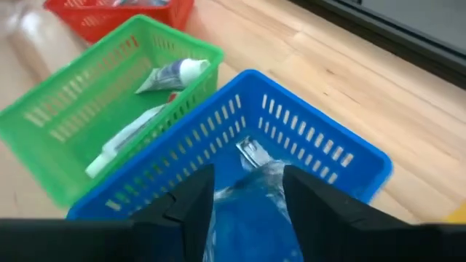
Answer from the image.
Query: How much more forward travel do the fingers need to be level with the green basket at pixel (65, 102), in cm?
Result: about 11.2cm
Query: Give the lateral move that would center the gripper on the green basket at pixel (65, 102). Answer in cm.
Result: 16.0cm to the left
